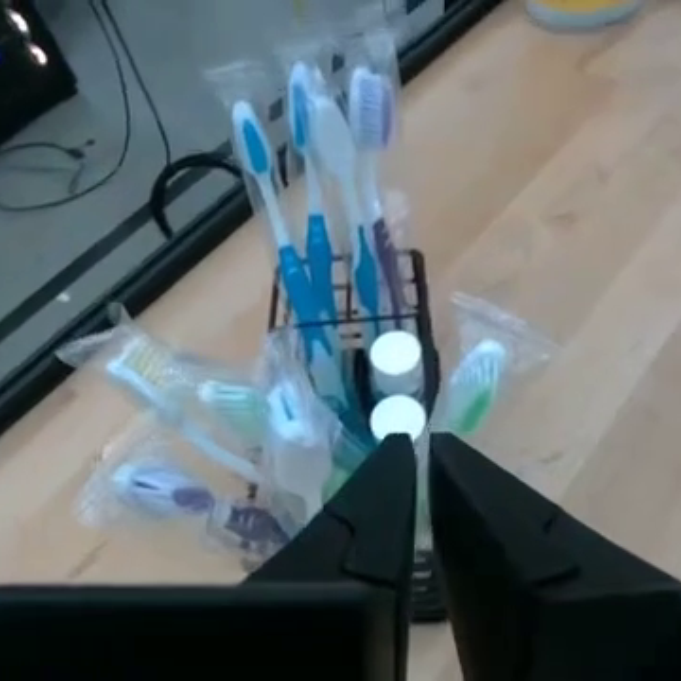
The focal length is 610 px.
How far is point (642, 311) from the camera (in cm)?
37.5
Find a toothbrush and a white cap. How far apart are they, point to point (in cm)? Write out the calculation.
Toothbrush: at (373, 97), depth ≈ 22.8 cm
White cap: at (398, 347), depth ≈ 26.3 cm
Gap across the image ≈ 9.4 cm
Depth gap = 26.3 - 22.8 = 3.5 cm
Total distance = √(gap across the image² + depth gap²) = √(9.4² + 3.5²) = 10.0 cm
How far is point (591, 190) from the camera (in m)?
0.438
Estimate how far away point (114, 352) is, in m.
0.193
